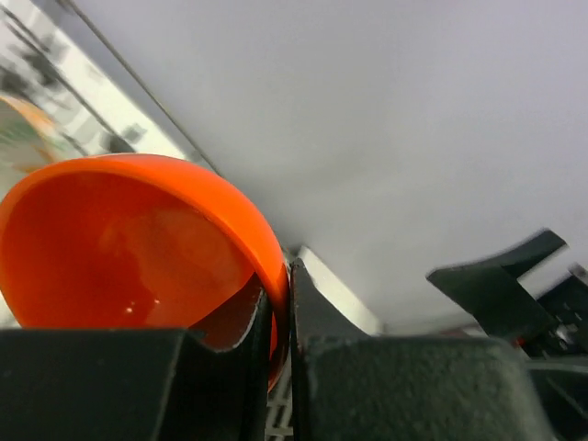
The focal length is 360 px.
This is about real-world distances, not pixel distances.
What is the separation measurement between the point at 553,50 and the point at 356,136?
0.258m

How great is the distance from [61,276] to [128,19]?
52.0 cm

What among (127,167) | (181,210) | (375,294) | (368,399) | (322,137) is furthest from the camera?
(375,294)

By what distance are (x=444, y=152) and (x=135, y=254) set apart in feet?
1.558

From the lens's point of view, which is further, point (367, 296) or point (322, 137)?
point (367, 296)

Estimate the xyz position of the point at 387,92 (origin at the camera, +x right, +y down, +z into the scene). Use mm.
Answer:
(121, -182, 495)

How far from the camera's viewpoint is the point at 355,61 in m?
0.482

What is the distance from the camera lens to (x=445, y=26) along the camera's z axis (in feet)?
1.404

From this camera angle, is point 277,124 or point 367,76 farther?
point 277,124

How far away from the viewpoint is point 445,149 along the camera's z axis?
52.3 cm

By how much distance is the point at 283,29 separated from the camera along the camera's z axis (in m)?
0.481

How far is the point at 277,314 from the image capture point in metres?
0.115

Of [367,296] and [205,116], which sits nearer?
[205,116]

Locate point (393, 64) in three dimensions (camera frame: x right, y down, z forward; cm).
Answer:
(12.4, -21.0, 47.1)

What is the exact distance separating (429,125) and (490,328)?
0.981 feet

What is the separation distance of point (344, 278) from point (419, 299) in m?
0.157

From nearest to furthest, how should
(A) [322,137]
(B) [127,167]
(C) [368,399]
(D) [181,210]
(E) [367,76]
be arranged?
1. (C) [368,399]
2. (B) [127,167]
3. (D) [181,210]
4. (E) [367,76]
5. (A) [322,137]

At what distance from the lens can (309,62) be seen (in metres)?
0.499

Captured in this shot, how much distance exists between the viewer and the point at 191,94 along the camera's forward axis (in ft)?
1.881

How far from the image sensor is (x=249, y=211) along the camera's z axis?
0.409ft

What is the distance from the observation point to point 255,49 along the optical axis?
50.6cm

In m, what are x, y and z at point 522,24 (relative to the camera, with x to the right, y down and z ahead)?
(0.257, -0.230, 0.409)

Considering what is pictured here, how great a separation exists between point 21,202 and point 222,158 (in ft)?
1.735
